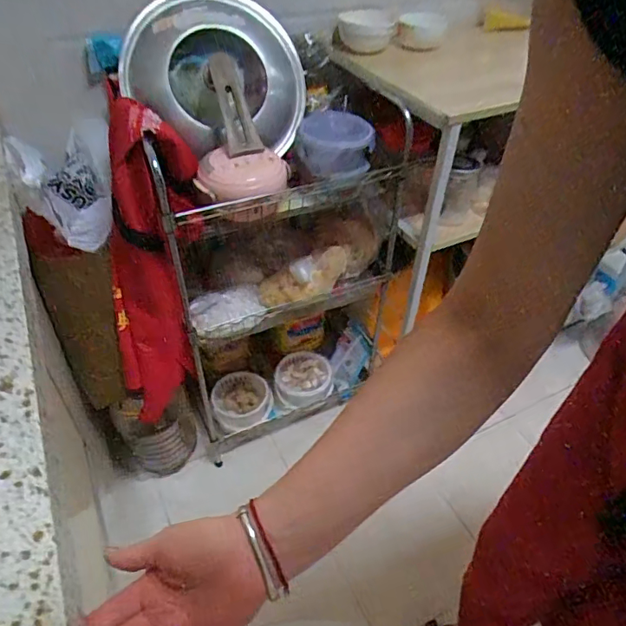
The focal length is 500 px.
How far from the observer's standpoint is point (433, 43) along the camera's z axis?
3.452ft

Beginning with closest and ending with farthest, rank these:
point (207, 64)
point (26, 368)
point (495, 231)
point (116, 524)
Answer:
point (495, 231) → point (26, 368) → point (207, 64) → point (116, 524)

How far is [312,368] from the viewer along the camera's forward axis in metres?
1.326

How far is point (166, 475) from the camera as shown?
3.851 ft

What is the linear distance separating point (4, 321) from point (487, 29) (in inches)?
44.69

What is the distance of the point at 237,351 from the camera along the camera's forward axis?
1.237 meters

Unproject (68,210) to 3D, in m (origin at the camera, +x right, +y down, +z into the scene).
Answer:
(-0.393, -0.165, 0.795)

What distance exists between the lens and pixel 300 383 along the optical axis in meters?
1.288

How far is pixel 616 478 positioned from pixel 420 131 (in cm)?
64.0

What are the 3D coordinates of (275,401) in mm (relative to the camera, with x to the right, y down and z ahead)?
(-97, 225, 1271)

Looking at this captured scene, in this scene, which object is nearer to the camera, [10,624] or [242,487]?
[10,624]

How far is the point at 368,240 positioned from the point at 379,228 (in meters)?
0.036

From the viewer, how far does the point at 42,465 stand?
0.376 metres

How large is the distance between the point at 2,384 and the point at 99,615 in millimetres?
206

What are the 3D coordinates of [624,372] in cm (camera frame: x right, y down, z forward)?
(33.0, 6.3, 52.5)

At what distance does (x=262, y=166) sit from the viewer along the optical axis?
818mm

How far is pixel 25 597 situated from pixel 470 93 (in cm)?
119.4

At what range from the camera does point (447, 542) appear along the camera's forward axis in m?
1.006

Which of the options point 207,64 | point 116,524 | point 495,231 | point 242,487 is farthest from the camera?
point 242,487

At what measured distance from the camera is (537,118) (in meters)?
0.275

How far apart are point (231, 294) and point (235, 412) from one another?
34.8 centimetres

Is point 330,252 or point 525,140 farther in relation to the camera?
point 330,252
